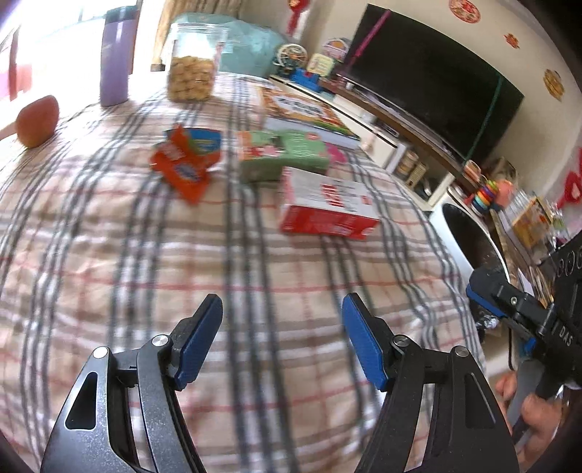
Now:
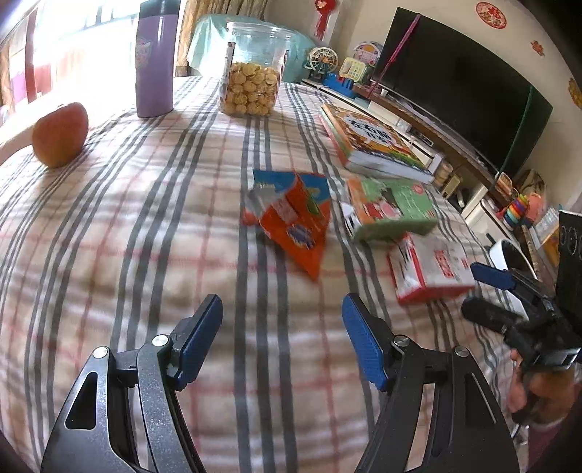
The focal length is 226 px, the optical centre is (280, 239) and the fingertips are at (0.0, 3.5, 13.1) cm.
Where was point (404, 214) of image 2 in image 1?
[288, 154]
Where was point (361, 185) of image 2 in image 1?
[250, 135]
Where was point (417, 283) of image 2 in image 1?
[287, 205]
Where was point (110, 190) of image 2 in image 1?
[67, 156]
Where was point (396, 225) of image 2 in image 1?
[275, 161]
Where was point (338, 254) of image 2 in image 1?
[222, 188]
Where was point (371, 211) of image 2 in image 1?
[252, 152]
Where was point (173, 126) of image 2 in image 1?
[125, 112]
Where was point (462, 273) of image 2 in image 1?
[360, 207]
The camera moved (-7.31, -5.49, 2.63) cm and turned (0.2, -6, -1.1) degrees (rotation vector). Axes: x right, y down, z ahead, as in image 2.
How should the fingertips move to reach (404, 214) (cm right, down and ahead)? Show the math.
Same point in image 1: (288, 154)
Lens distortion: too large to triangulate
Estimated depth: about 16.4 cm
Right of the camera: about 10.2 cm
Down from the camera: about -2.1 cm
Offset = (right, down, depth) - fingertips = (10.2, -2.1, 16.4) - (0.0, 3.5, 13.1) = (10.2, -5.6, 3.3) cm
Between the fingers? no
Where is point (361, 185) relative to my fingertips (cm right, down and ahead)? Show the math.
Same point in image 1: (250, 135)
Lens distortion: too large to triangulate
Estimated depth: about 17.6 cm
Right of the camera: about 6.8 cm
Down from the camera: about -4.5 cm
Offset = (right, down, depth) - fingertips = (6.8, -4.5, 17.6) - (0.0, 3.5, 13.1) = (6.8, -8.0, 4.5) cm
Between the fingers? no
